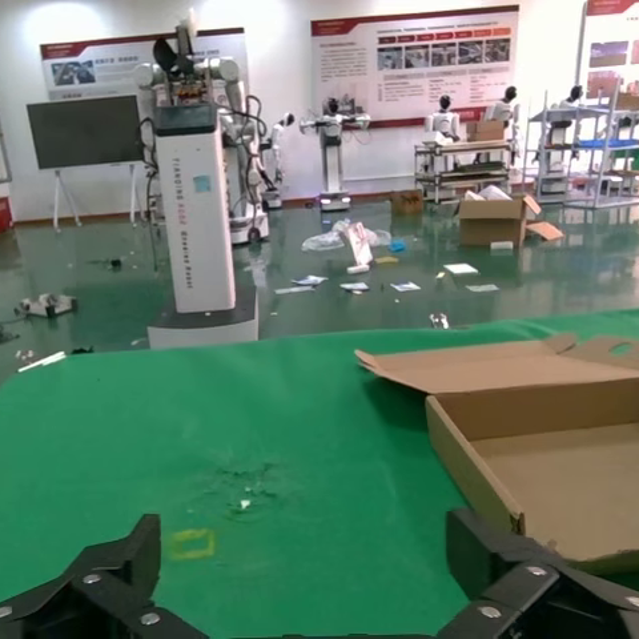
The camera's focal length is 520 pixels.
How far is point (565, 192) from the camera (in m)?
5.421
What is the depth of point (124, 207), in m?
6.357
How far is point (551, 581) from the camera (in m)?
0.120
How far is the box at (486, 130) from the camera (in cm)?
528.7
